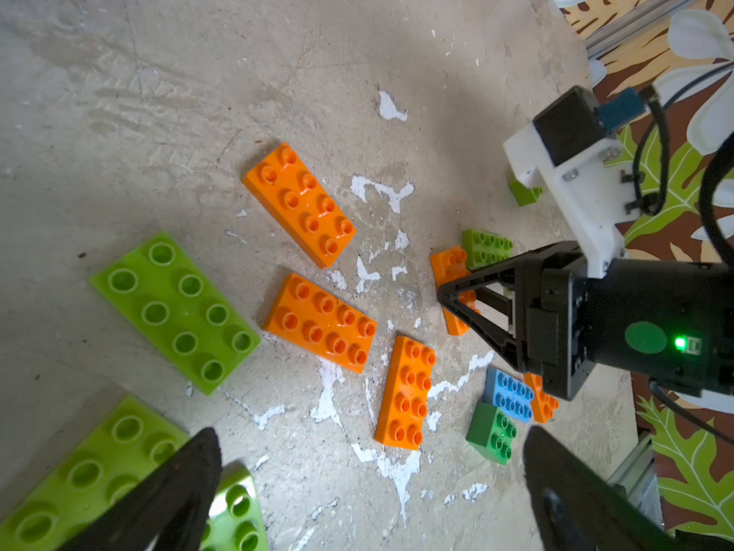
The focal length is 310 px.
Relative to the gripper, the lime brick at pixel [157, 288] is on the left.
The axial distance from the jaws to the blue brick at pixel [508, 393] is 5.5 inches.
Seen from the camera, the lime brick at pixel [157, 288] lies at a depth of 5.0 inches.
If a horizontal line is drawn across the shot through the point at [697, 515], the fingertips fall above it.
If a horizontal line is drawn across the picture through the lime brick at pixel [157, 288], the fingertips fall below it.
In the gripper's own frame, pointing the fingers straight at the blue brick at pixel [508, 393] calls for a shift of 4.8 inches to the right and 5.1 inches down.
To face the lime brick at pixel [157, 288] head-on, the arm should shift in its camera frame up.
